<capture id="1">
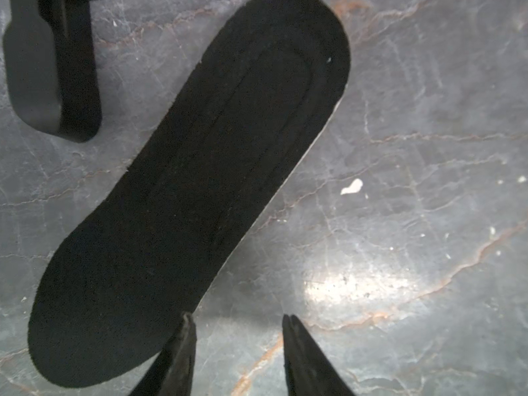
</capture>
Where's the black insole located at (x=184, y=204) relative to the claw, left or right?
From what I can see, left.
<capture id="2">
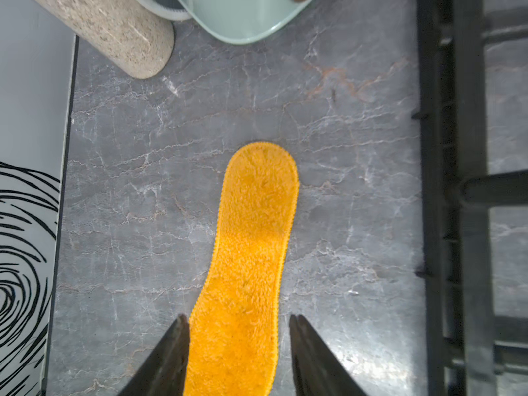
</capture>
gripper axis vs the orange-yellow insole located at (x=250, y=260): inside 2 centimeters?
No.
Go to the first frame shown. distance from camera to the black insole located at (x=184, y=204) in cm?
I'd say 12.3 centimeters.
